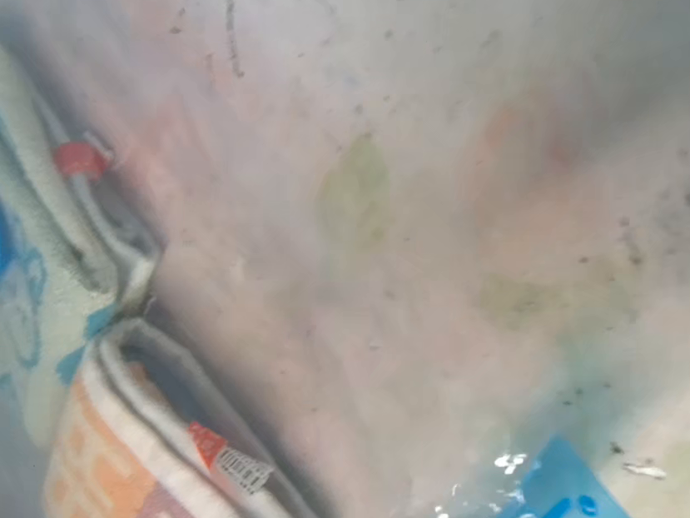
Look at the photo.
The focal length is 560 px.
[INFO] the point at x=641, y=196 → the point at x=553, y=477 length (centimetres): 9
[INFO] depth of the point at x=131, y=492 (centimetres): 25
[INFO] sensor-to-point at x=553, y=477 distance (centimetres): 17
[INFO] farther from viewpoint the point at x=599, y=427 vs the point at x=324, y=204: point at x=324, y=204
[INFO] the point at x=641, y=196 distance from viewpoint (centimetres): 14
